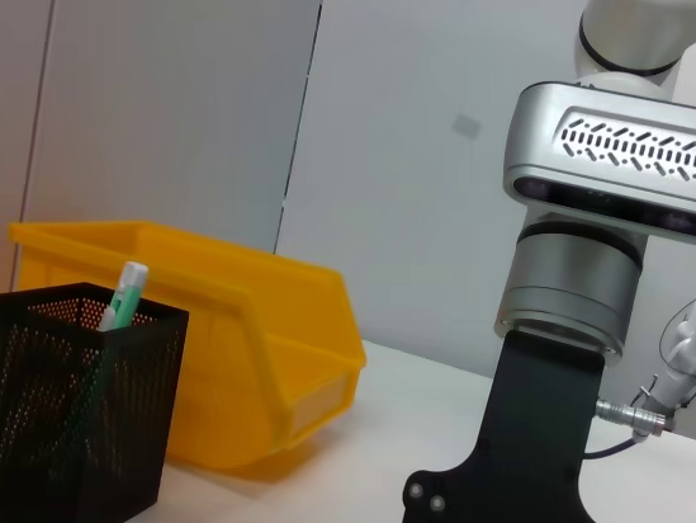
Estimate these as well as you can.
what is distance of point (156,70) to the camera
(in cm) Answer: 66.2
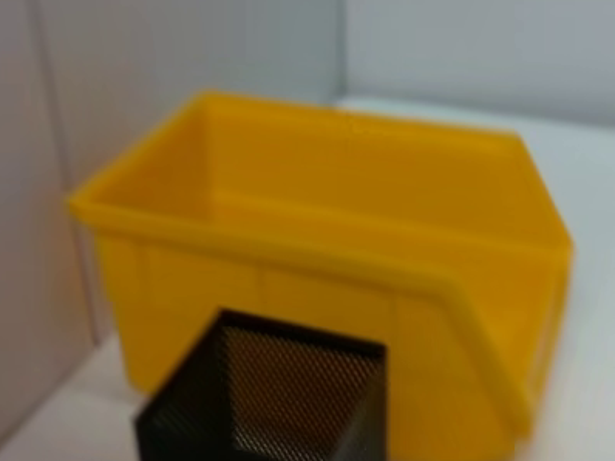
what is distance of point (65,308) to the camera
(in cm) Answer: 50.8
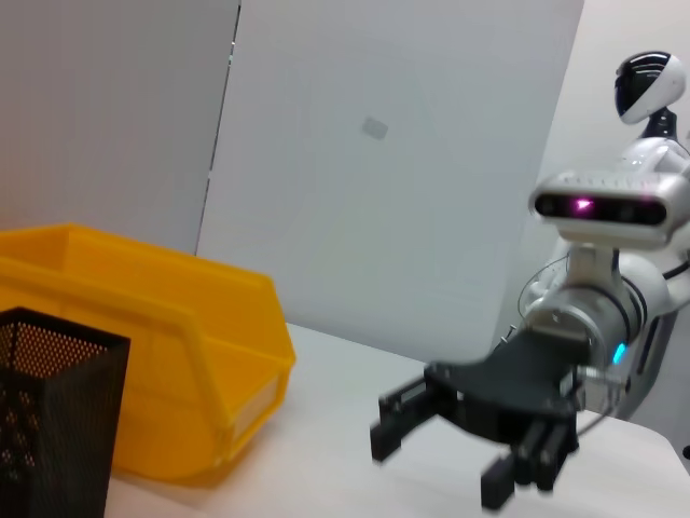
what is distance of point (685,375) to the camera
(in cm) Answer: 196.3
